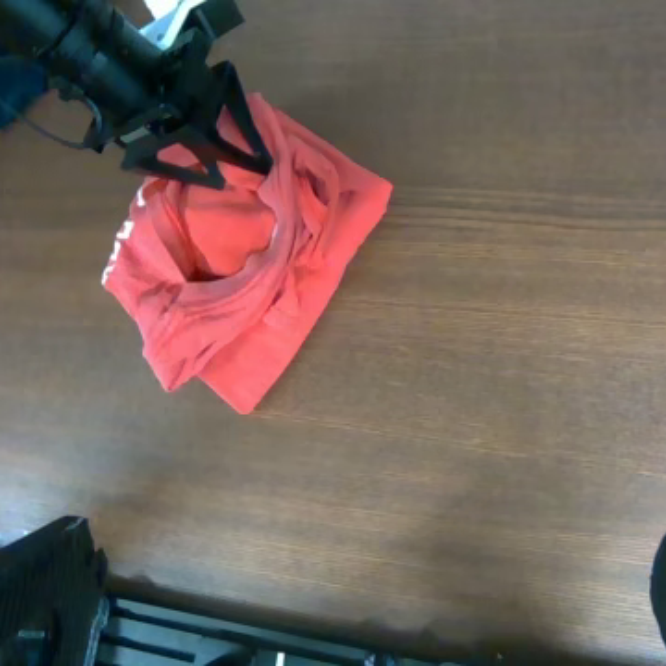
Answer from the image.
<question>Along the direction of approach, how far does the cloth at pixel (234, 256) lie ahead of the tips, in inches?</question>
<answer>Roughly 15.2 inches.</answer>
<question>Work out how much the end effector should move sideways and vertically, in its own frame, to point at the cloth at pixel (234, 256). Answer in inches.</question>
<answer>4.5 inches to the left, then 2.8 inches down.</answer>
